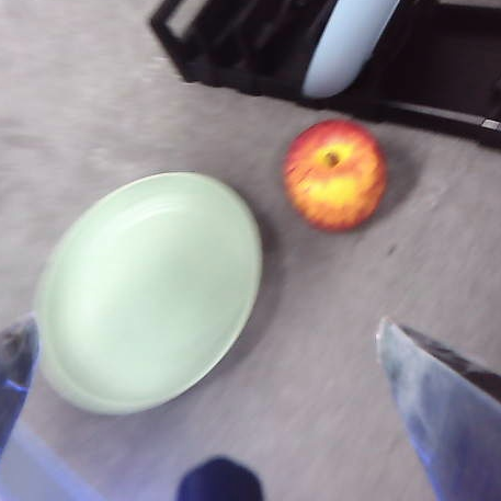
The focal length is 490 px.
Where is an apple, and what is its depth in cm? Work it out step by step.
Pixel: (333, 163)
Opposite edges: (311, 126), (359, 222)
Size in pixels = √((359 - 311)² + (222 - 126)²) = 107 px
Actual size ≈ 7.5 cm
Distance from the camera = focal length · actual size / size in pixels = 490 · 7.5 / 107 = 34.3 cm
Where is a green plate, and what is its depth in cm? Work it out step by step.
Pixel: (149, 284)
Opposite edges: (53, 385), (240, 198)
Size in pixels = √((240 - 53)² + (385 - 198)²) = 264 px
Actual size ≈ 21.9 cm
Distance from the camera = focal length · actual size / size in pixels = 490 · 21.9 / 264 = 40.6 cm
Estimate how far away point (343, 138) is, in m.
0.332
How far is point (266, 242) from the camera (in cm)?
39.5
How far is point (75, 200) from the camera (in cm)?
50.6
